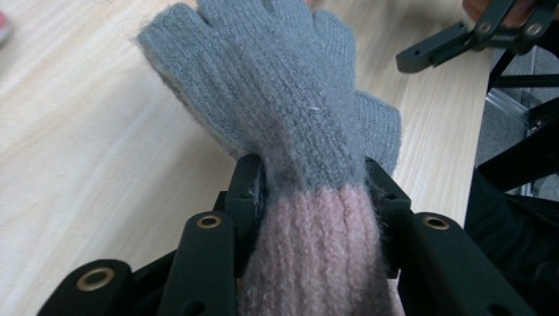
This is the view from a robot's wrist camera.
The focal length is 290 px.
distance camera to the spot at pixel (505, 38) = 16.1cm
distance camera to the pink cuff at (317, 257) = 6.8cm
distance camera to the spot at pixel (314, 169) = 7.9cm
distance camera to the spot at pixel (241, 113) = 9.3cm
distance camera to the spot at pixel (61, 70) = 16.3cm
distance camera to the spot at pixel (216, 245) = 6.3cm
